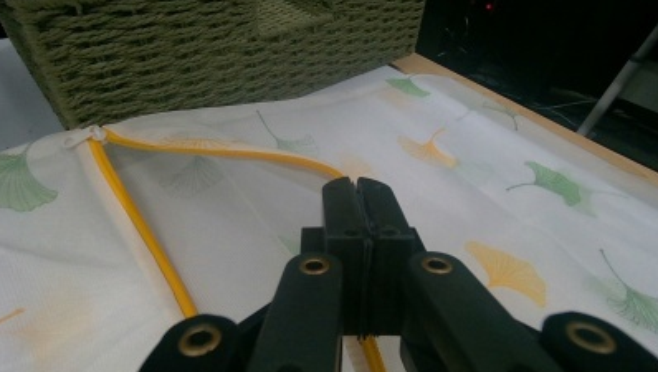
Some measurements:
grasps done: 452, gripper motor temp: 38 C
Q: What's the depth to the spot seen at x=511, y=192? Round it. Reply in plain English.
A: From where the picture was taken, the spot seen at x=511, y=192 is about 29 cm away.
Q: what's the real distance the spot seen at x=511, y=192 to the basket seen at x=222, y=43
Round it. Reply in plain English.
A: Straight-line distance, the spot seen at x=511, y=192 to the basket seen at x=222, y=43: 26 cm.
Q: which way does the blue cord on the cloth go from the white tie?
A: The cord is yellow, not blue.
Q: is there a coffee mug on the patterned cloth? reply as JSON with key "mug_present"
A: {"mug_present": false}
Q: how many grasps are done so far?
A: 452 grasps
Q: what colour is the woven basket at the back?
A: The woven basket is olive green.
